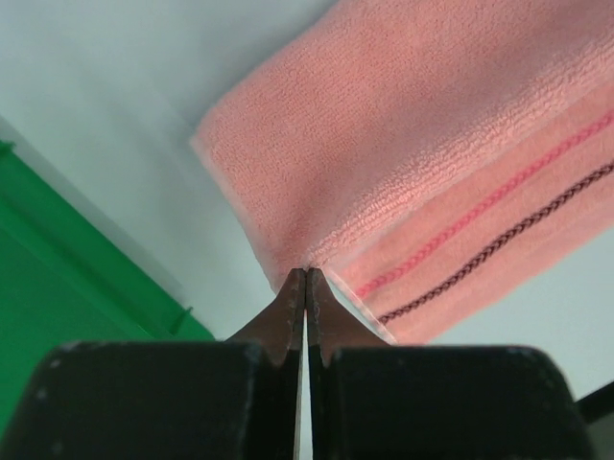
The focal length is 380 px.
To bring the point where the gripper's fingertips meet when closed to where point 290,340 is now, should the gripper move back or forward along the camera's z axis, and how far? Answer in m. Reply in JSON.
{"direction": "back", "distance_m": 0.068}

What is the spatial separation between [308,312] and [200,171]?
0.500 feet

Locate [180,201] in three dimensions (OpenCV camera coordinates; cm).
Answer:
(-7.8, -1.9, 23.7)

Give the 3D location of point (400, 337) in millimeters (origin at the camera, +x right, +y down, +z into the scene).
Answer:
(69, 76, 273)

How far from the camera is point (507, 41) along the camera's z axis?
0.193 m

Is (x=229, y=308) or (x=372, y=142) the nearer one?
(x=372, y=142)

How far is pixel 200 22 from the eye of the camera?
205 mm

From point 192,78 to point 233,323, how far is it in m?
0.161

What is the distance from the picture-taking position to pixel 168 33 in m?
0.206

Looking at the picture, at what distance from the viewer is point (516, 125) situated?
15.8cm

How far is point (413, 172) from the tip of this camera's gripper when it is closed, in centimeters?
6.5

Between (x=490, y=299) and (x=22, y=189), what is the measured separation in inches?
12.30

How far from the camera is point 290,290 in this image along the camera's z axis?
11.7cm

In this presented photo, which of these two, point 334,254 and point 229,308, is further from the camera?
point 229,308

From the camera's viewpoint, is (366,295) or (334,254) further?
(366,295)

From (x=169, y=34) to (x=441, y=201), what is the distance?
18.5 centimetres

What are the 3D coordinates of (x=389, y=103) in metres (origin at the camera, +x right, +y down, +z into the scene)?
(0.046, -0.071, 0.205)

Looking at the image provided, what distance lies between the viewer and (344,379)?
34 millimetres

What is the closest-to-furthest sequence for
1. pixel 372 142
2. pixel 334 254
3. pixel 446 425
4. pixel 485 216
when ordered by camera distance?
pixel 446 425
pixel 334 254
pixel 372 142
pixel 485 216

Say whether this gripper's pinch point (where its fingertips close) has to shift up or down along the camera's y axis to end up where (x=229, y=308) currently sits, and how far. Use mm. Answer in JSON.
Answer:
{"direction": "down", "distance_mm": 34}

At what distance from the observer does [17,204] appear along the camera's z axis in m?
0.220

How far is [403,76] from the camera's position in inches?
8.02

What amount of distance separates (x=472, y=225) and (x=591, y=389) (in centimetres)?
17.3

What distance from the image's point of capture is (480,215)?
244 millimetres

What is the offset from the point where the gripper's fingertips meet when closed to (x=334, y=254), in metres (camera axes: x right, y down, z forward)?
(0.014, -0.009, 0.009)

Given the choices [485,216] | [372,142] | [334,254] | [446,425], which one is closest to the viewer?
[446,425]

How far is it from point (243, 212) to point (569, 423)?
190 millimetres
